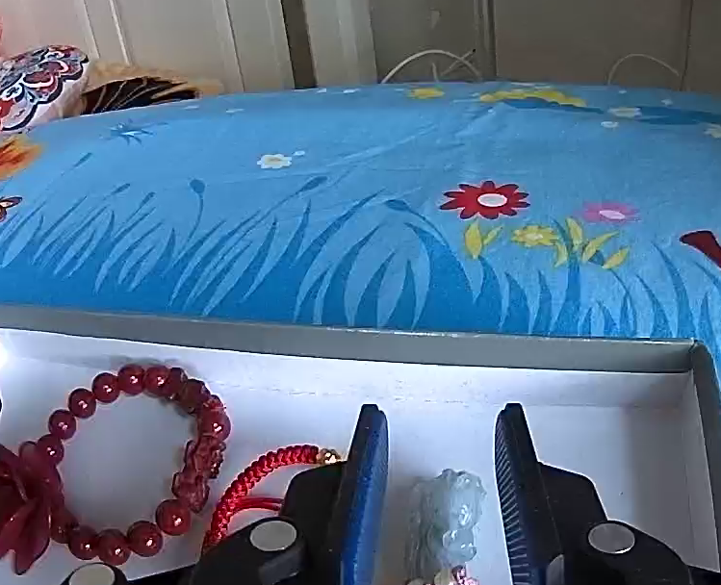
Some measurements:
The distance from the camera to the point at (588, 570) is 6.7 cm.
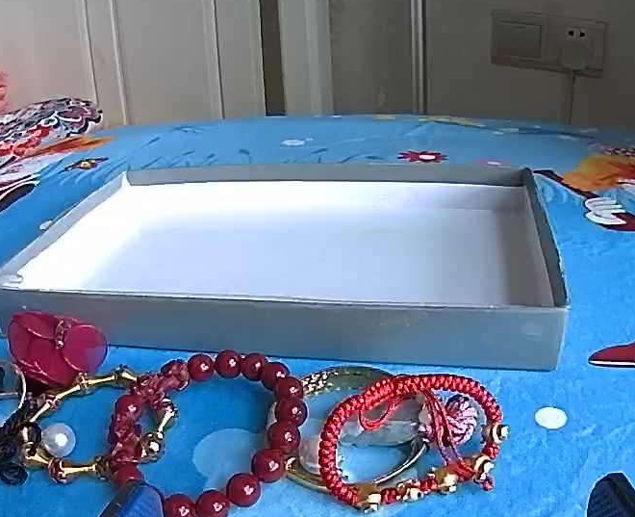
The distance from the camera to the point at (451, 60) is 89.2 cm.
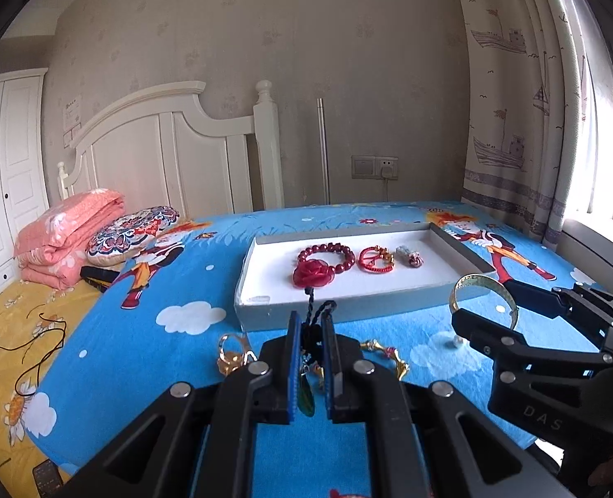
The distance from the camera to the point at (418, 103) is 76.7 cm.
